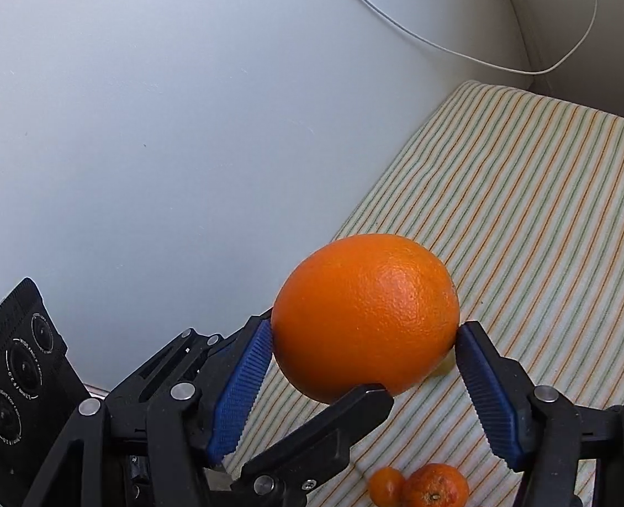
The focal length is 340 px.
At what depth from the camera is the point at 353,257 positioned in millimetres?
112

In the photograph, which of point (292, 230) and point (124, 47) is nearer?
point (124, 47)

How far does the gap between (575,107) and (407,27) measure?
0.542 ft

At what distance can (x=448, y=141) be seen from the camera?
276 mm

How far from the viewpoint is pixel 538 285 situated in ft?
0.589

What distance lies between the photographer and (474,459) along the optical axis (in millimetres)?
158

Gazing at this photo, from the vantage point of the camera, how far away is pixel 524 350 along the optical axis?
0.556 ft

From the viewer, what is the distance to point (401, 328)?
3.86 inches

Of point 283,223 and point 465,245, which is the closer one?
point 465,245

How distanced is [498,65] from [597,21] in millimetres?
145

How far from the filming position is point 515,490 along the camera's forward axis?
0.132m

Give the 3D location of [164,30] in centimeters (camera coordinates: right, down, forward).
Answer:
(-9.9, -13.7, 16.6)

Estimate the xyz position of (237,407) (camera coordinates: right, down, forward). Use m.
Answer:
(-0.022, 0.044, 0.088)

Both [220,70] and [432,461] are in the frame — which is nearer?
[432,461]

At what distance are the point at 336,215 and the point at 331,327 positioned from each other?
213 mm

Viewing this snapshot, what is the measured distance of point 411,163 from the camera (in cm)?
29.1

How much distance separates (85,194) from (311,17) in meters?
0.202

